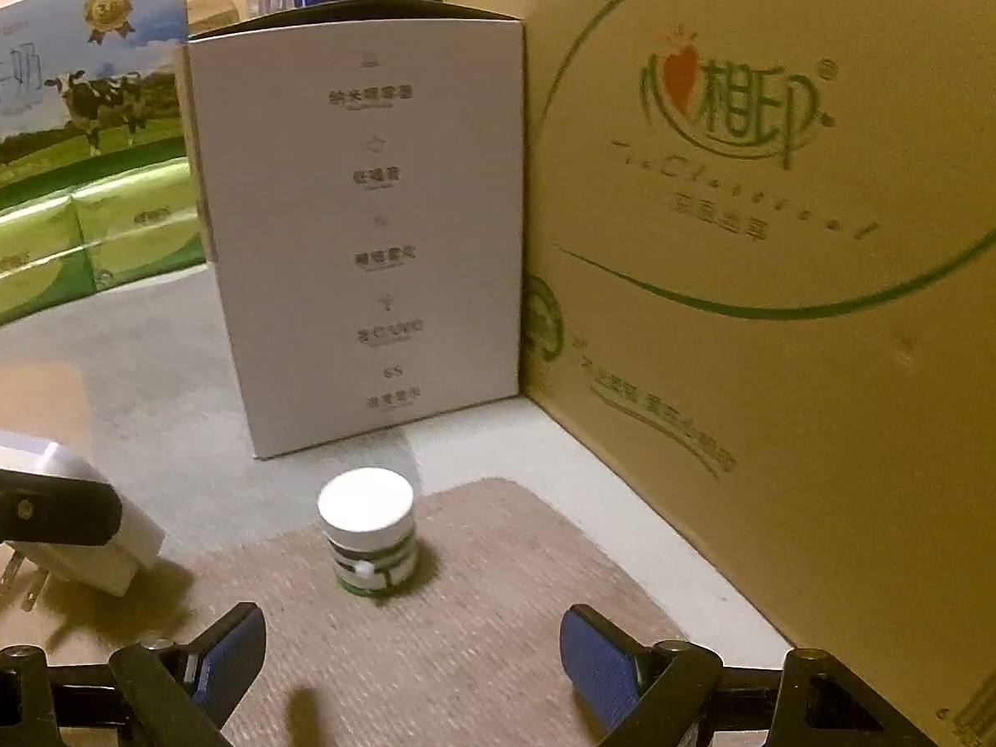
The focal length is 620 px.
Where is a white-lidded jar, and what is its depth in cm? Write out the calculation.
Pixel: (365, 508)
Opposite edges: (363, 468), (372, 595)
Span in pixels = √((372 - 363)² + (595 - 468)²) = 127 px
Actual span ≈ 4.2 cm
Distance = focal length × actual span / span in pixels = 620 × 4.2 / 127 = 20.5 cm
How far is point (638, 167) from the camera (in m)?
0.178
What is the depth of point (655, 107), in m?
0.159
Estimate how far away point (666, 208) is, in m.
0.173
